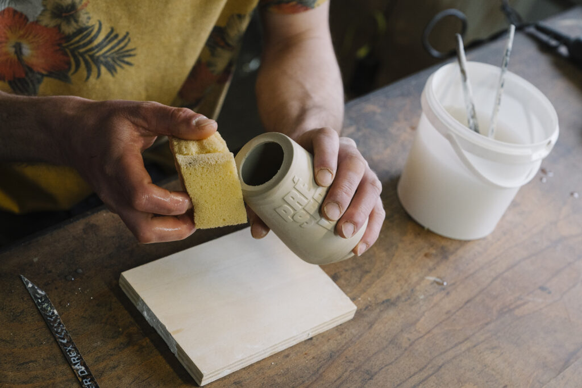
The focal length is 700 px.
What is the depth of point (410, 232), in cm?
70.8
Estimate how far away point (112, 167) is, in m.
0.539
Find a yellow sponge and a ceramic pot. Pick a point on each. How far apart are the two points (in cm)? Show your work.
Yellow sponge: pixel (210, 180), depth ~ 52.4 cm
Ceramic pot: pixel (291, 198), depth ~ 52.9 cm
Difference across the image ~ 6.2 cm
Depth difference = 52.9 - 52.4 = 0.5 cm
Straight-line distance = sqrt(difference across the image**2 + depth difference**2) = sqrt(6.2**2 + 0.5**2) = 6.2 cm
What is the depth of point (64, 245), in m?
0.631
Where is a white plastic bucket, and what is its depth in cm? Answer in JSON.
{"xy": [469, 158], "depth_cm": 64.9}
